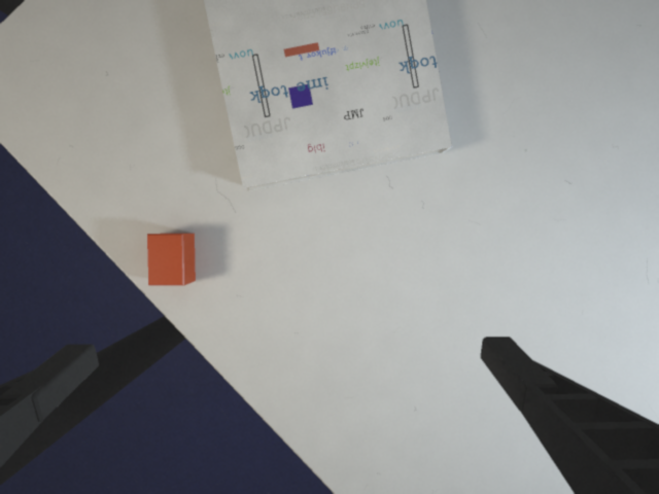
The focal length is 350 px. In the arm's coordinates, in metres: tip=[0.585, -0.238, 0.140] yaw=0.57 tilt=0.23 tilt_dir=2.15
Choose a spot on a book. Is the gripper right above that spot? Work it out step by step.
Book: pixel (327, 85)
Spot straight below the gripper: (314, 269)
Offset right in the picture ≈ 0.013 m
Offset up in the picture ≈ 0.139 m
Picture right, in the arm's axes = (cos(yaw), sin(yaw)) = (cos(0.57), sin(0.57)) = (0.842, 0.540)
Picture up, in the arm's axes = (-sin(yaw), cos(yaw)) = (-0.540, 0.842)
Move = offset right × picture right + offset up × picture up = 0.013 × (0.842, 0.540) + 0.139 × (-0.540, 0.842) = (-0.064, 0.124) m
New position = tip + move = (0.585, -0.238) + (-0.064, 0.124) = (0.521, -0.114) m
Distance to move = √((-0.064)² + 0.124²) = 0.140 m
Lined up (within 0.02 m)? 0.140 ≥ 0.02, so no
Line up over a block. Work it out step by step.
Block: pixel (171, 259)
Spot straight below the gripper: (314, 269)
Offset right in the picture ≈ -0.108 m
Offset up in the picture ≈ 0.012 m
Picture right, in the arm's axes = (cos(yaw), sin(yaw)) = (cos(0.57), sin(0.57)) = (0.842, 0.540)
Picture up, in the arm's axes = (-sin(yaw), cos(yaw)) = (-0.540, 0.842)
Move = offset right × picture right + offset up × picture up = -0.108 × (0.842, 0.540) + 0.012 × (-0.540, 0.842) = (-0.097, -0.048) m
New position = tip + move = (0.585, -0.238) + (-0.097, -0.048) = (0.488, -0.286) m
Distance to move = √((-0.097)² + (-0.048)²) = 0.108 m
Already lined up (within 0.02 m)? 0.108 ≥ 0.02, so no
